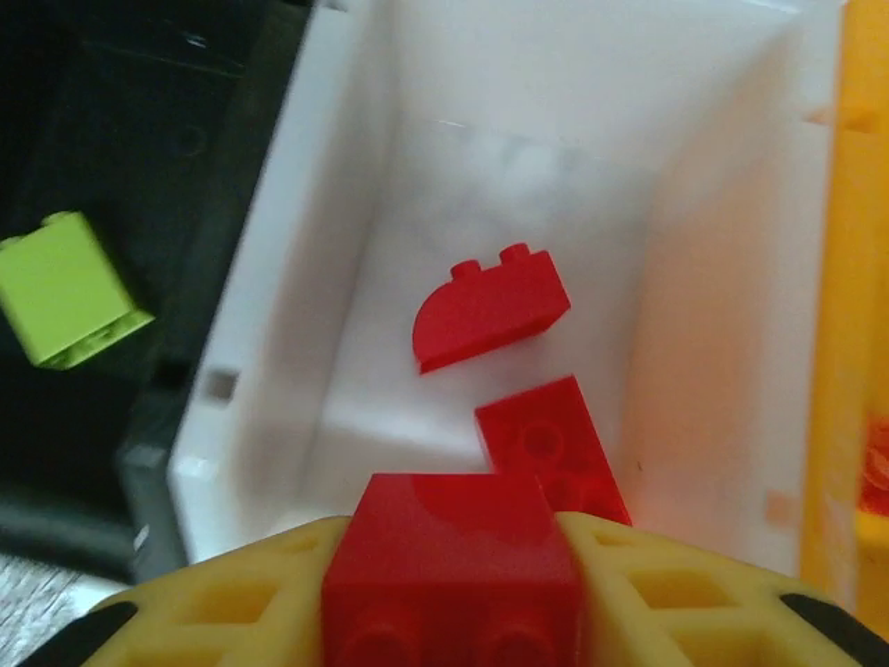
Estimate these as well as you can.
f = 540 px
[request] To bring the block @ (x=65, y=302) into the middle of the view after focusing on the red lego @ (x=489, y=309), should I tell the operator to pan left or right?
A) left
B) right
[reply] A
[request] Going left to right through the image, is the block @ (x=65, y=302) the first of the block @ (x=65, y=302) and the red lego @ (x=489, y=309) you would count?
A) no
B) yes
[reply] B
